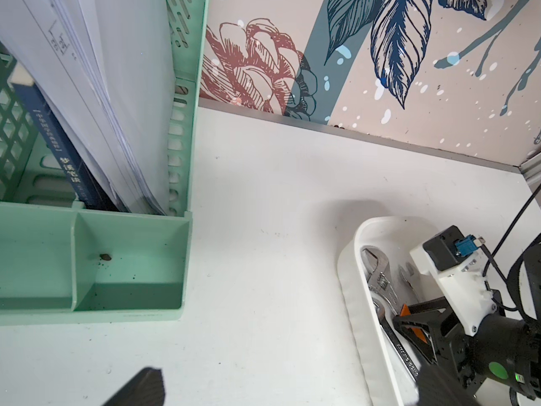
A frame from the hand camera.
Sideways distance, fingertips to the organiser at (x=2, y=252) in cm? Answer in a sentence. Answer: The horizontal offset in the image from the tool tip to the organiser at (x=2, y=252) is 24.3 centimeters to the left.
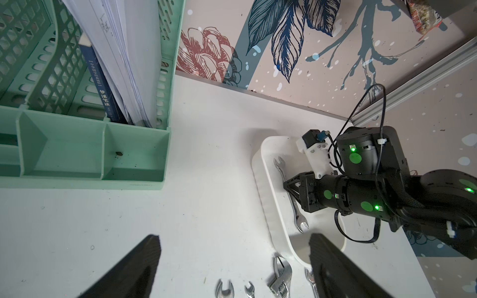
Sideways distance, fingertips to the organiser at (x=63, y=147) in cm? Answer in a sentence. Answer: The horizontal offset in the image from the tool tip to the organiser at (x=63, y=147) is 25.5 centimeters to the left.
